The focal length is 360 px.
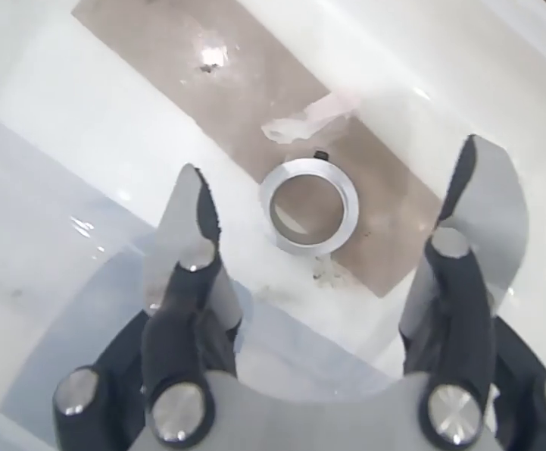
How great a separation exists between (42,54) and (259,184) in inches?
4.96

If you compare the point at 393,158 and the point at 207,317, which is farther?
the point at 393,158

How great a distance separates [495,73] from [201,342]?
17.2 centimetres

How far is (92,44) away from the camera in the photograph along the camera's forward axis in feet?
0.58

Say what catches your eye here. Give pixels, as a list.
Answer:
- ring (310,237)

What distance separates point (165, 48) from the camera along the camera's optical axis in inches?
6.76

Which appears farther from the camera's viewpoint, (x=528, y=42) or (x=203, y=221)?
(x=528, y=42)

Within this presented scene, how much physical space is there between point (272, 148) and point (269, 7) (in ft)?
0.22

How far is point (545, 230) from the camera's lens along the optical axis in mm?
176

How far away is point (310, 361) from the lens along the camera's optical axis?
0.22 m

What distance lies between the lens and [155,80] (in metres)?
0.18

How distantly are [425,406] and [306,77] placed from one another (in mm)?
147

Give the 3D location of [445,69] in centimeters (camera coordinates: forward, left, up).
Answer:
(15.7, -8.3, 7.4)

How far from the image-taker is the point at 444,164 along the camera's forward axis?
0.17 m

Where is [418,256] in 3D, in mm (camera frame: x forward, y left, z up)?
(191, -78, -17)

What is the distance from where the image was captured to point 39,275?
0.23 meters

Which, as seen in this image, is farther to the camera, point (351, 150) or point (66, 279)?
point (66, 279)

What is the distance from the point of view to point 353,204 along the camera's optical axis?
0.582ft
